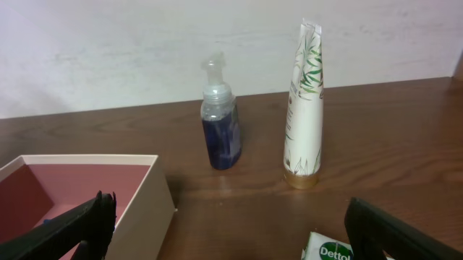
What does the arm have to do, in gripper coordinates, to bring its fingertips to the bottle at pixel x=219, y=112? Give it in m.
In the end effector's own frame, reaching the bottle at pixel x=219, y=112 takes a move of 0.015 m to the left, 0.043 m down and 0.235 m forward.
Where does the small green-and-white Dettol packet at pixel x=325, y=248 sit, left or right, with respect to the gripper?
Right, judging by the image.
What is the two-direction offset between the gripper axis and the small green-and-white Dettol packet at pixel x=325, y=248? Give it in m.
Go 0.089 m to the right and 0.120 m down.
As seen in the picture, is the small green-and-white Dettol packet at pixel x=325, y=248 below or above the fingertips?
The small green-and-white Dettol packet at pixel x=325, y=248 appears below the fingertips in the picture.
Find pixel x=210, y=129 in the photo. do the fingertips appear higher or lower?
The fingertips are lower in the photo.
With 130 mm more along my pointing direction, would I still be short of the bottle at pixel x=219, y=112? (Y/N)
Y
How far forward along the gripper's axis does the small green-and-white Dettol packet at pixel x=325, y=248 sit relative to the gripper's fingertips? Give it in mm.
About 79 mm along the axis.
